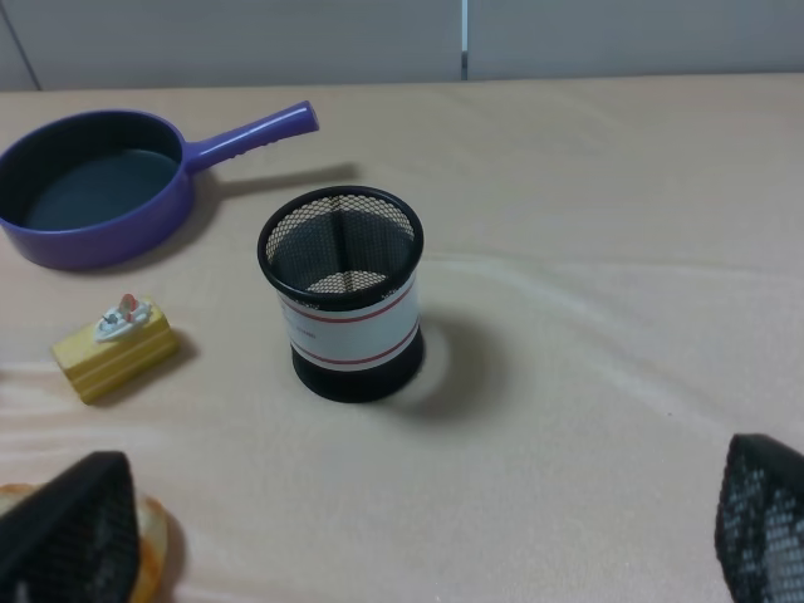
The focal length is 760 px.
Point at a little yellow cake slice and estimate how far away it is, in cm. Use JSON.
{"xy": [132, 338], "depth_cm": 46.1}
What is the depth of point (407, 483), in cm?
42.1
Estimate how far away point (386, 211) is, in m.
0.440
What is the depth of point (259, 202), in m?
0.583
